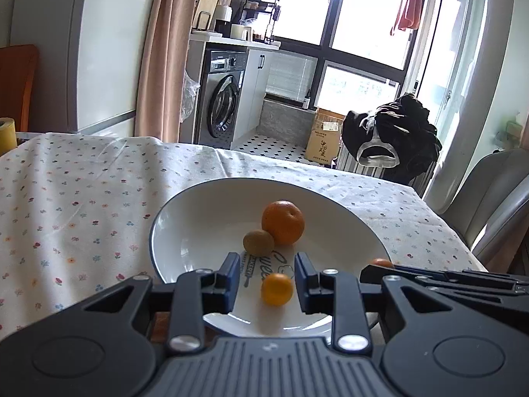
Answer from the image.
**So which is further, the small orange fruit at (277, 289) or the kiwi at (258, 241)?**
kiwi

**Do you know how wide the kiwi at (258, 241) is in cm? Number only.**
2.8

**Can you measure the kiwi at (258, 241) to the small orange fruit at (277, 289) in cm? Number only.**
5.7

